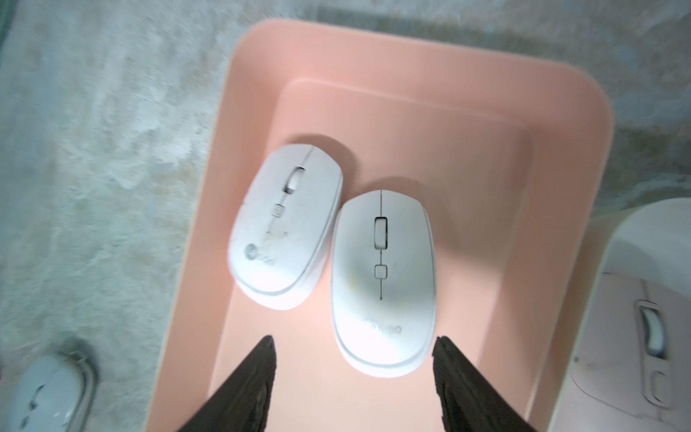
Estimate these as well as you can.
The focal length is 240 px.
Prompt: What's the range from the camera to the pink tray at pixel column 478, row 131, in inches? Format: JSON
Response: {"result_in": 5.8}

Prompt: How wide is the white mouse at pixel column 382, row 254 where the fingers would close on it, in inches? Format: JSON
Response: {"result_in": 2.2}

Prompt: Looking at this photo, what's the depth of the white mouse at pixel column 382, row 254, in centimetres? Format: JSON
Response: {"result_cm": 13.1}

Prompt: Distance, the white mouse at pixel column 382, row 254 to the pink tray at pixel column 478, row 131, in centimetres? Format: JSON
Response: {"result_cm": 9.2}

